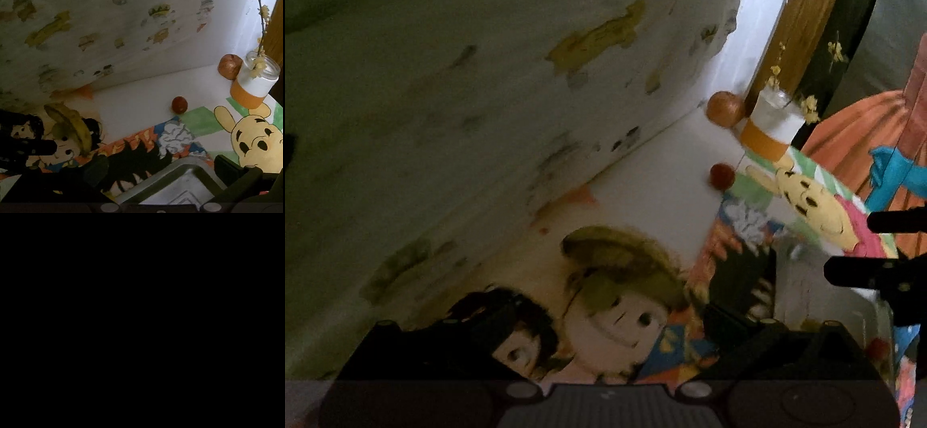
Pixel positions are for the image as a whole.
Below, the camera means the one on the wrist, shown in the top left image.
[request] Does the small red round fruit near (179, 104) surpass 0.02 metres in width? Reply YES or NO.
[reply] YES
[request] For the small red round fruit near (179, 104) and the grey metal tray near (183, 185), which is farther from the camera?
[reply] Farther: the small red round fruit
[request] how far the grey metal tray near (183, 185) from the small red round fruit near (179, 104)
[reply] Estimated: 5.6 inches.
